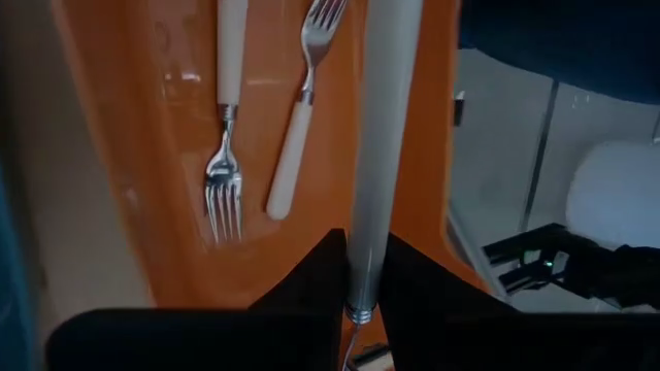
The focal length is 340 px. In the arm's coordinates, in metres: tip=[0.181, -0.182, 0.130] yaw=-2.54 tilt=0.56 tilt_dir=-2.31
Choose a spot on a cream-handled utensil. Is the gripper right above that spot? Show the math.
Cream-handled utensil: pixel (382, 134)
Spot straight below the gripper: (239, 177)
Offset right in the image ≈ -0.016 m, ignoring height (the point only appears right of the landing spot because of the viewpoint)
Offset up in the image ≈ 0.038 m
Image right, in the arm's axes = (cos(yaw), sin(yaw)) = (cos(-2.54), sin(-2.54)) = (-0.824, -0.566)
Image up, in the arm's axes = (-sin(yaw), cos(yaw)) = (0.566, -0.824)
Move = offset right * image right + offset up * image up = -0.016 * (-0.824, -0.566) + 0.038 * (0.566, -0.824) = (0.035, -0.022) m
Target = tip + move = (0.181, -0.182) + (0.035, -0.022) = (0.216, -0.204) m
Length of the move = sqrt(0.035^2 + (-0.022)^2) = 0.041 m
Lined up (within 0.02 m)? 0.041 >= 0.02, so no
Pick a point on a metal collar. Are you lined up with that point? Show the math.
Metal collar: pixel (360, 317)
Spot straight below the gripper: (239, 177)
Offset right in the image ≈ -0.015 m, ignoring height (the point only appears right of the landing spot because of the viewpoint)
Offset up in the image ≈ -0.011 m
Image right, in the arm's axes = (cos(yaw), sin(yaw)) = (cos(-2.54), sin(-2.54)) = (-0.824, -0.566)
Image up, in the arm's axes = (-sin(yaw), cos(yaw)) = (0.566, -0.824)
Move = offset right * image right + offset up * image up = -0.015 * (-0.824, -0.566) + (-0.011) * (0.566, -0.824) = (0.006, 0.018) m
Target = tip + move = (0.181, -0.182) + (0.006, 0.018) = (0.187, -0.164) m
Length of the move = sqrt(0.006^2 + 0.018^2) = 0.019 m
Lined up (within 0.02 m)? 0.019 < 0.02, so yes
